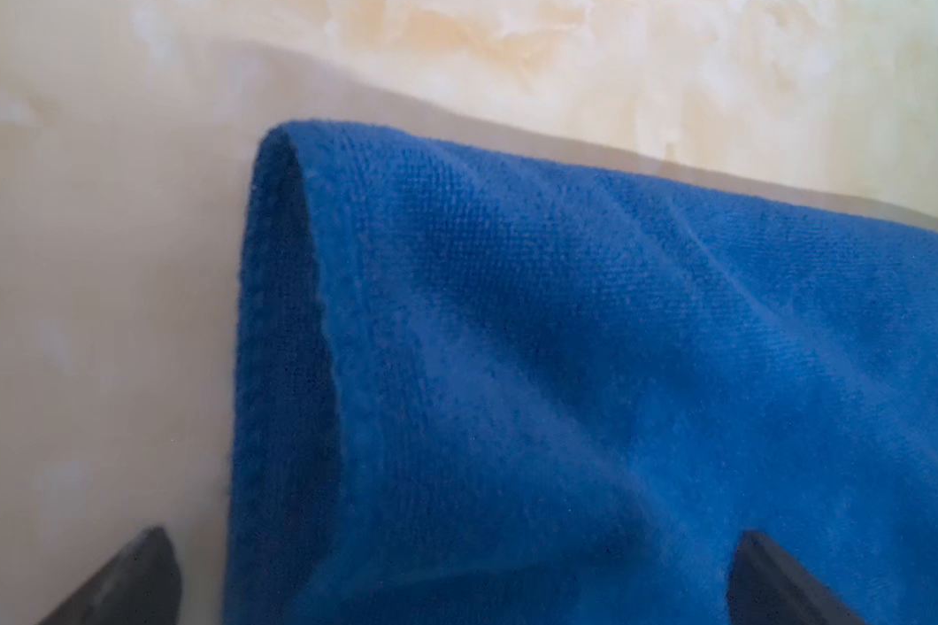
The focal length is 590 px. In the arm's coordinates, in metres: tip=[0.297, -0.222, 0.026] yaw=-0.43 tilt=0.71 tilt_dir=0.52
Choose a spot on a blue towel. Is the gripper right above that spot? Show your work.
Blue towel: at (565, 373)
Spot straight below the gripper: (386, 518)
Offset right in the image ≈ 0.028 m
Offset up in the image ≈ 0.026 m
Image right, in the arm's axes = (cos(yaw), sin(yaw)) = (cos(-0.43), sin(-0.43)) = (0.909, -0.417)
Image up, in the arm's axes = (-sin(yaw), cos(yaw)) = (0.417, 0.909)
Move = offset right · image right + offset up · image up = 0.028 · (0.909, -0.417) + 0.026 · (0.417, 0.909) = (0.036, 0.012) m
New position = tip + move = (0.297, -0.222) + (0.036, 0.012) = (0.333, -0.210) m
Distance to move = √(0.036² + 0.012²) = 0.038 m
Lined up (within 0.02 m)? 0.038 ≥ 0.02, so no
